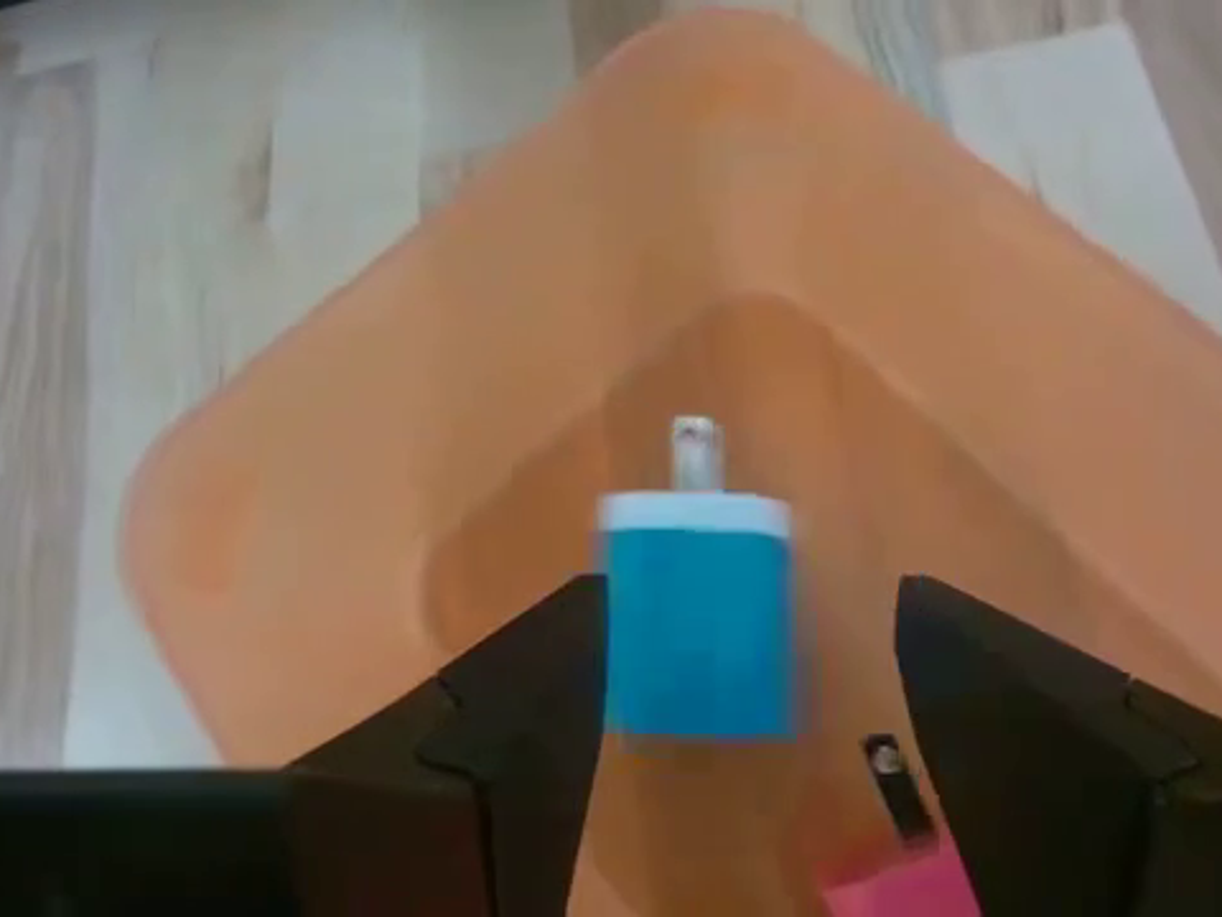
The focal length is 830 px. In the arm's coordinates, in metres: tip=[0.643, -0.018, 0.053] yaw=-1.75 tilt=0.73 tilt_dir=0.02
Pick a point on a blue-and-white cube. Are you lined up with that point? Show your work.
Blue-and-white cube: pixel (696, 612)
Going straight down, the gripper lands at: (773, 636)
Gap right in the picture ≈ -0.012 m
Gap up in the picture ≈ 0.004 m
Picture right, in the arm's axes = (cos(yaw), sin(yaw)) = (cos(-1.75), sin(-1.75)) = (-0.178, -0.984)
Picture up, in the arm's axes = (-sin(yaw), cos(yaw)) = (0.984, -0.178)
Move = gap right · picture right + gap up · picture up = -0.012 · (-0.178, -0.984) + 0.004 · (0.984, -0.178) = (0.006, 0.011) m
New position = tip + move = (0.643, -0.018) + (0.006, 0.011) = (0.649, -0.007) m
Distance to move = √(0.006² + 0.011²) = 0.013 m
Lined up (within 0.02 m)? 0.013 < 0.02, so yes
